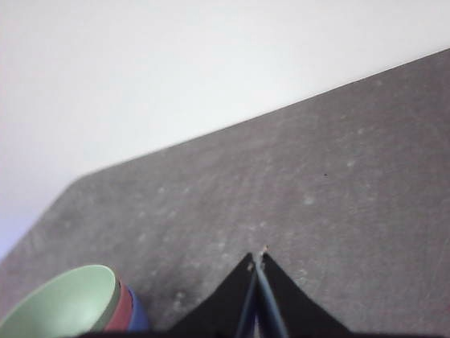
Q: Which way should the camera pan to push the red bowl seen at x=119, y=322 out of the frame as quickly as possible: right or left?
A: right
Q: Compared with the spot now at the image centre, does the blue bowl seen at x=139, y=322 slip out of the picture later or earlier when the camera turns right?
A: earlier
